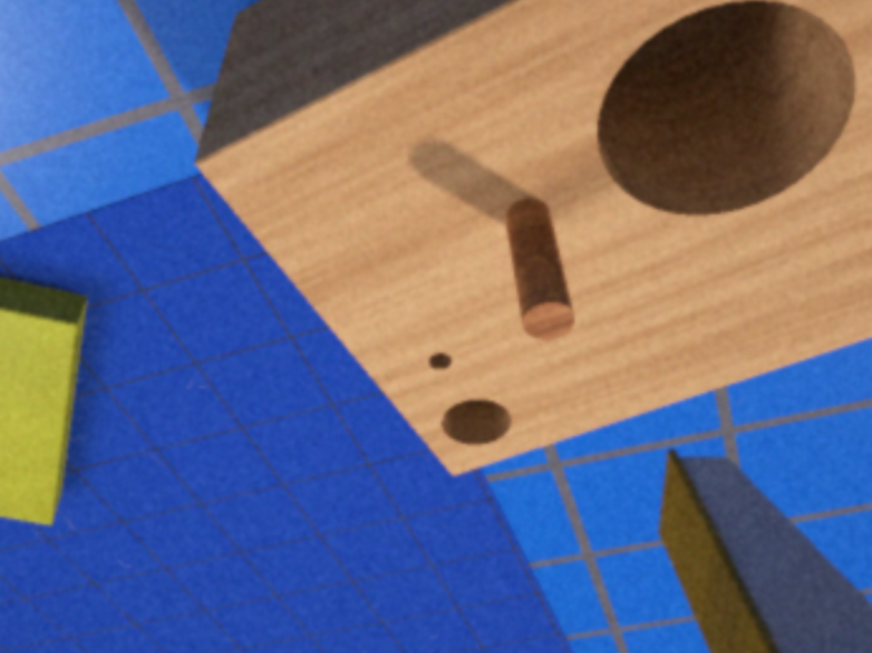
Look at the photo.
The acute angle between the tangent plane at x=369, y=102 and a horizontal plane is 0°.
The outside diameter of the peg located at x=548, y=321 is 0.8 cm.
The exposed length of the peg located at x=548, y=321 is 2.6 cm.
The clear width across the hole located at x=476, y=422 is 1.5 cm.
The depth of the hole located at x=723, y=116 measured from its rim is 5.4 cm.
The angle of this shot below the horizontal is 46°.
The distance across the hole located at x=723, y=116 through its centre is 4.0 cm.
